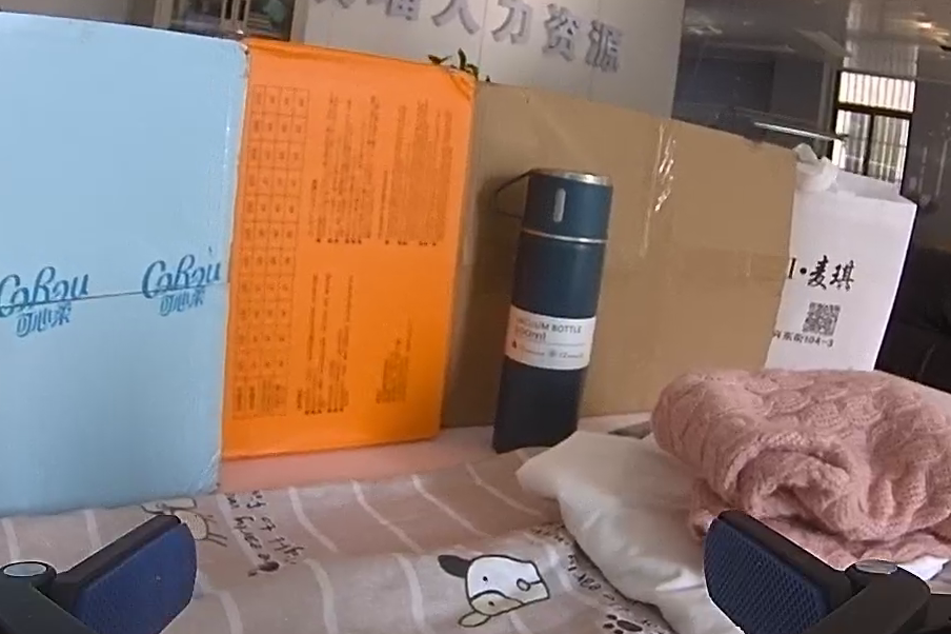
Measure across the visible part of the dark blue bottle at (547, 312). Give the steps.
Real size ≈ 6.5 cm
Opposite edges: (510, 308), (596, 319)
Apparent size = √((596 − 510)² + (319 − 308)²) = 87 px
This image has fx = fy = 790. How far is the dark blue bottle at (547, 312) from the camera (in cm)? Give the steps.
Distance from the camera = focal length × real size ÷ apparent size = 790 × 6.5 ÷ 87 = 59.0 cm
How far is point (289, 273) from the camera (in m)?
0.529
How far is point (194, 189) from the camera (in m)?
0.415
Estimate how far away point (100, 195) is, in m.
0.368
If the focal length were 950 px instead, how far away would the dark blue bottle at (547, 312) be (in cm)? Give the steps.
Distance from the camera = focal length × real size ÷ apparent size = 950 × 6.5 ÷ 87 = 71.0 cm
